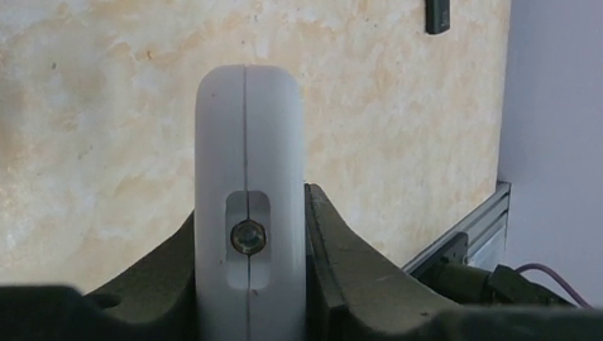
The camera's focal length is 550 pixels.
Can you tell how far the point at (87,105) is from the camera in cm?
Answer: approx. 25.3 centimeters
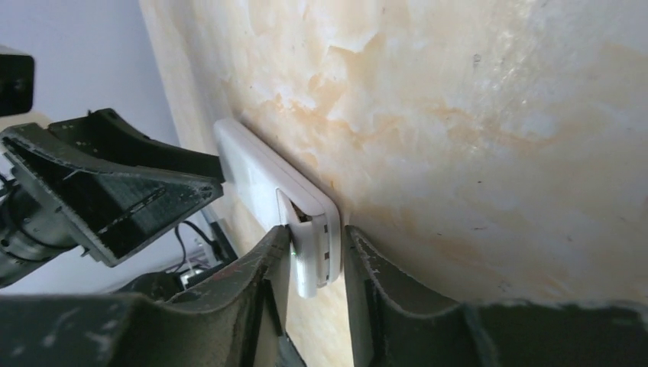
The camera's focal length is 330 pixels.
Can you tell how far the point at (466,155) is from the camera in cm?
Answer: approx. 8.4 centimeters
